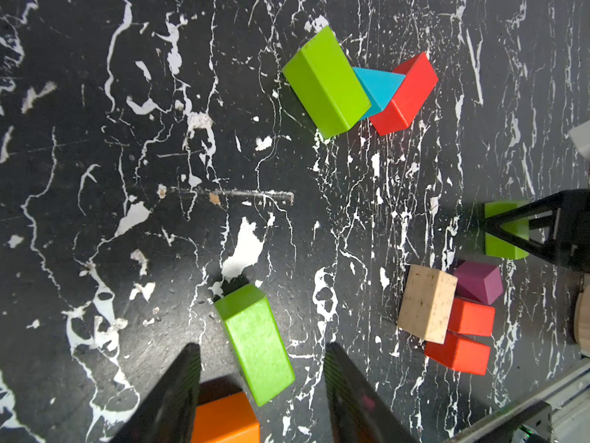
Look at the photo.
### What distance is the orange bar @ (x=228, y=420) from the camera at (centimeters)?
15.1 cm

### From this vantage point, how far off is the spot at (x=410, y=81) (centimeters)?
20.8 cm

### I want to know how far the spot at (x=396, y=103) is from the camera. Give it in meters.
0.201 m

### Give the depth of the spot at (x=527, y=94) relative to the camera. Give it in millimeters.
371 mm

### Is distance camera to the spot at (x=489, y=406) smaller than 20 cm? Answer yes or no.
no

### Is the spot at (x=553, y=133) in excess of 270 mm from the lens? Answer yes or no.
yes

